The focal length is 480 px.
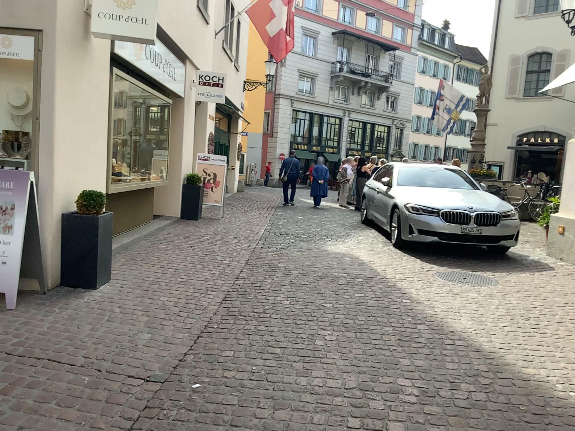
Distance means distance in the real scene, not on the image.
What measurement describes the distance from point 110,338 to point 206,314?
2.92 ft

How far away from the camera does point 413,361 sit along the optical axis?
127 inches

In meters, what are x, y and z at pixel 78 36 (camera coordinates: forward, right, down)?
(4.31, -1.84, -1.62)

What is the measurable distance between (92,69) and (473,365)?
13.8 ft

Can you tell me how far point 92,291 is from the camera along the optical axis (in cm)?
435

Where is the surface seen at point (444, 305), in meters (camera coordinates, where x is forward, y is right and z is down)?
(4.53, 1.54, 0.85)

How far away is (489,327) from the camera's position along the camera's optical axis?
3.94m

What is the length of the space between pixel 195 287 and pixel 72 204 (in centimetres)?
142

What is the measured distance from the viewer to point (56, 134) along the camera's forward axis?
4.18m

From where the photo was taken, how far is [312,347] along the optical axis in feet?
11.3

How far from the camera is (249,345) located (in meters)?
3.44

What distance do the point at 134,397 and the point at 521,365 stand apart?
249cm

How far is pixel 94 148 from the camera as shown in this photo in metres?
4.84

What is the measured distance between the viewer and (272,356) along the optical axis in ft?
10.7

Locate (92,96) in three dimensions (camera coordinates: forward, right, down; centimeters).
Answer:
(468, -187, -117)

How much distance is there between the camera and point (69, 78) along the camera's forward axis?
429cm

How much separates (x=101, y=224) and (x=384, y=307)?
2722 mm

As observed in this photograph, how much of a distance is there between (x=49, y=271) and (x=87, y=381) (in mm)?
1857

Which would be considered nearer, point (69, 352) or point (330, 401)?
point (330, 401)
